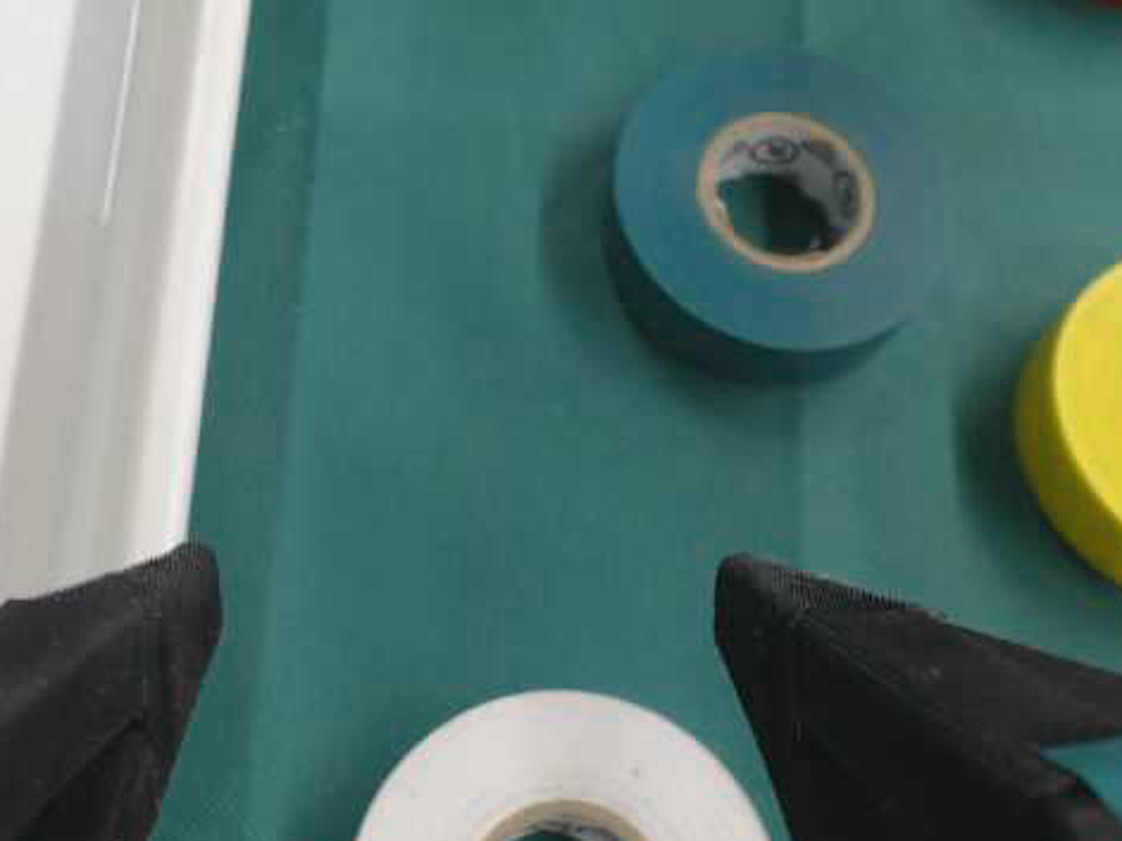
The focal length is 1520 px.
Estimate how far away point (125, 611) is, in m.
0.14
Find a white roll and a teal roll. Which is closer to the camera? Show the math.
White roll: at (587, 768), depth ≈ 26.7 cm
Teal roll: at (761, 310), depth ≈ 30.2 cm
Comparison: 26.7 < 30.2
Closer to the camera: white roll
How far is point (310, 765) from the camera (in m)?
0.28
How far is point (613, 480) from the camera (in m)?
0.30
